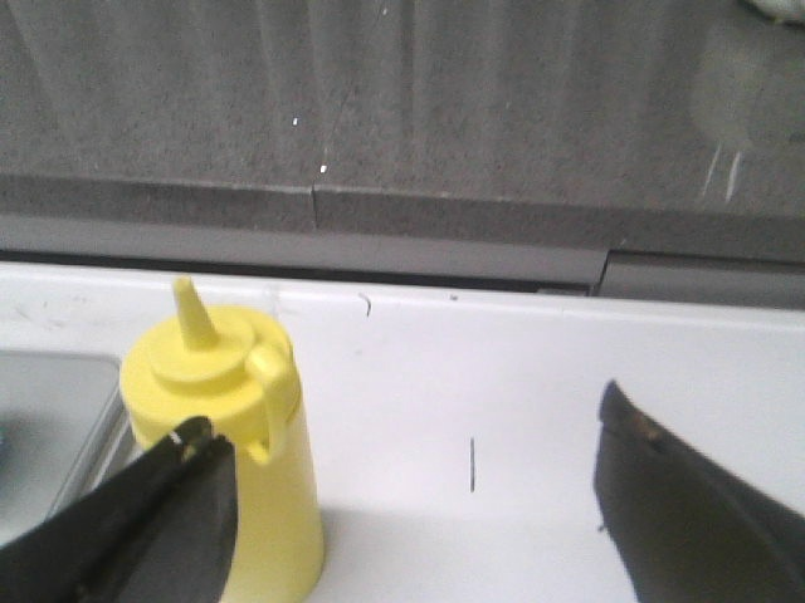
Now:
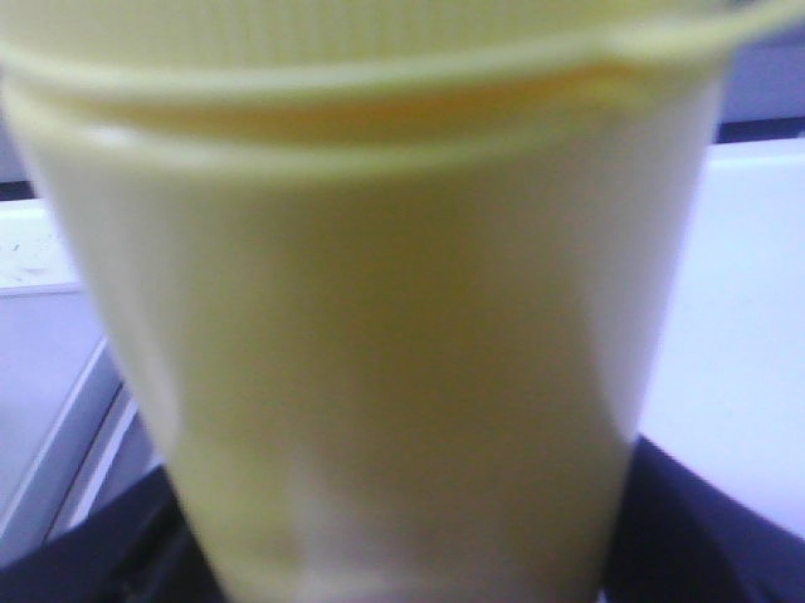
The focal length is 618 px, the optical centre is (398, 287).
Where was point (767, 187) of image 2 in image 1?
[505, 321]
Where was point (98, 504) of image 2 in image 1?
[104, 473]
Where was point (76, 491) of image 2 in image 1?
[95, 466]
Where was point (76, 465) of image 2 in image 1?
[96, 453]
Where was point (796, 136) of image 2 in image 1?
[537, 287]
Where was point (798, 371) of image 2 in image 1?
[466, 436]
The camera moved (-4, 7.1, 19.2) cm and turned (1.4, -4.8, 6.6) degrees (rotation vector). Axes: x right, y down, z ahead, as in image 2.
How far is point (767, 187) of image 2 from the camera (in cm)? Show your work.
Match in image 1: (505, 321)
Lens distortion: small
Without the rotation = (505, 321) rotated by (-1.4, 4.8, -6.6) degrees = (563, 321)
Disparity in x = 563 − 767 = -204 px
Pixels from centre = 563 − 398 = 165 px
Depth = (focal length × move right − pixels from centre × move ahead) ÷ disparity = (618 × (-4) − 165 × 19.2) ÷ (-204) = (-2472 − 3168) ÷ (-204) = -5640 ÷ (-204) = 27.6 cm
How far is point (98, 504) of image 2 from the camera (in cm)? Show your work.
Match in image 1: (104, 473)
Lens distortion: small
Without the rotation = (104, 473) rotated by (-1.4, 4.8, -6.6) degrees = (186, 512)
Disparity in x = 186 − 98 = 88 px
Pixels from centre = 186 − 398 = -212 px
Depth = (focal length × move right − pixels from centre × move ahead) ÷ disparity = (618 × (-4) − (-212) × 19.2) ÷ 88 = (-2472 − (-4070.4)) ÷ 88 = 1598.4 ÷ 88 = 18.2 cm
